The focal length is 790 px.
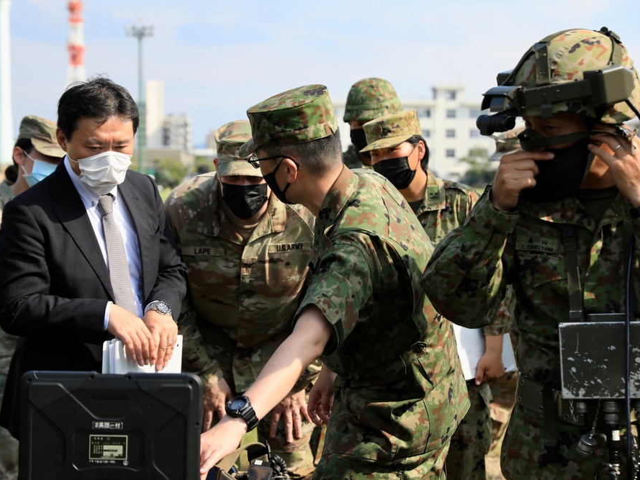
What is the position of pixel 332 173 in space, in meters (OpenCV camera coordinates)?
(0.05, -0.25, 2.90)

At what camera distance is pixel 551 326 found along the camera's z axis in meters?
2.55

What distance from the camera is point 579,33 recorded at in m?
2.51

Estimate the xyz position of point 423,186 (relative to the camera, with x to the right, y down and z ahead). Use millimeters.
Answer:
(665, -342, 5047)

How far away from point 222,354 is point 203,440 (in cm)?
244

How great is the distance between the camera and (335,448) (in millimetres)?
2933

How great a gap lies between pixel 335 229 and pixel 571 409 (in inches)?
37.6

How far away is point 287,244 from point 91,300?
4.77 ft

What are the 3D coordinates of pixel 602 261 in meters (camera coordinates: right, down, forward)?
(0.90, 0.07, 2.50)

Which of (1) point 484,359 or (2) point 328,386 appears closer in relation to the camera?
(2) point 328,386

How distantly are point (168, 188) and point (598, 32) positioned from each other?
59.5m

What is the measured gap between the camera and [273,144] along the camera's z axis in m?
2.90

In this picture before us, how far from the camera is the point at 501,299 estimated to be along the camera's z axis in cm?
270

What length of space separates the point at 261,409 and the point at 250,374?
7.19 feet

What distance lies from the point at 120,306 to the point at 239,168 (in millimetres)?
1121

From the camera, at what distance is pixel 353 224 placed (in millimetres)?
2678

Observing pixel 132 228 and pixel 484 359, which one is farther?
pixel 484 359

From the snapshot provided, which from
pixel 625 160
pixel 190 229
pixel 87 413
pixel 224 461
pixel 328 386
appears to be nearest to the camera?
pixel 87 413

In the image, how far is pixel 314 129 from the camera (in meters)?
2.87

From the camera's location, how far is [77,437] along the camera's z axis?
1931mm

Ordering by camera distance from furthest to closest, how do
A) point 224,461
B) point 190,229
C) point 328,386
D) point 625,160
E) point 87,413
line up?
point 190,229 > point 328,386 > point 224,461 > point 625,160 > point 87,413

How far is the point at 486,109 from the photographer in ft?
8.45

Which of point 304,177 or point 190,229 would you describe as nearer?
point 304,177
